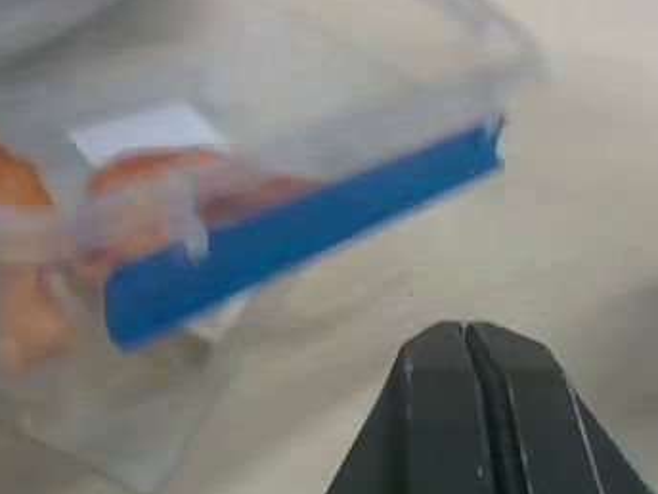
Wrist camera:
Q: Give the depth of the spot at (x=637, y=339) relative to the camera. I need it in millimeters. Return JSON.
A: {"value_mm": 300}
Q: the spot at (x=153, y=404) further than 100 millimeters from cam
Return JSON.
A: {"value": true}
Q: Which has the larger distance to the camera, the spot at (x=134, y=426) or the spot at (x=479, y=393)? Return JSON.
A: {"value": "spot at (x=134, y=426)"}
